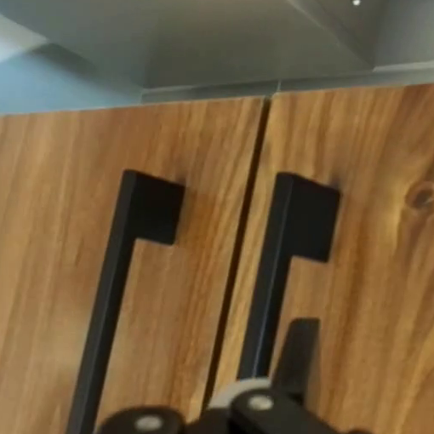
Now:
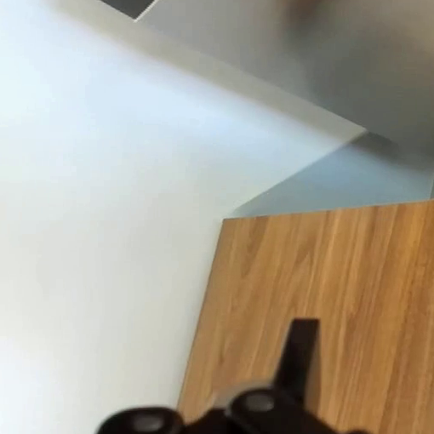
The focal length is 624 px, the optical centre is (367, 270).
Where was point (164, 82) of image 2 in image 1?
out of view
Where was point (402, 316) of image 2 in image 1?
[26, 237]
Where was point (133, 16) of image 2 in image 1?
out of view
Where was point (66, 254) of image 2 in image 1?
out of view
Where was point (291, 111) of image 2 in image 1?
out of view
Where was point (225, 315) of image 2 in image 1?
out of view
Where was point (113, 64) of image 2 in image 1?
out of view
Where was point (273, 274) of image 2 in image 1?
out of view
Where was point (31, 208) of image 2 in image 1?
out of view
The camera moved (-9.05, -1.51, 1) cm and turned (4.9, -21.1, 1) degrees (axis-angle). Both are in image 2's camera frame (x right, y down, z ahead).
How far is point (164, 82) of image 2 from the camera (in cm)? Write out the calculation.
Same point in image 1: out of view, so can't triangulate
Depth ≈ 78.5 cm
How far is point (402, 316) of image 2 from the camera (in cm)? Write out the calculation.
Same point in image 1: (26, 237)
Lens distortion: small
Without the rotation = (26, 237) rotated by (-4.9, 21.1, -1) degrees = (284, 295)
Shift in x = 284 - 402 = -118 px
Pixels from centre = 284 - 367 = -83 px
Depth = (focal length * move right - pixels from centre * move ahead) / shift = (624 * (-9.05) - (-83) * 1) / (-118) = (-5647.2 - (-83)) / (-118) = -5564.2 / (-118) = 47.2 cm
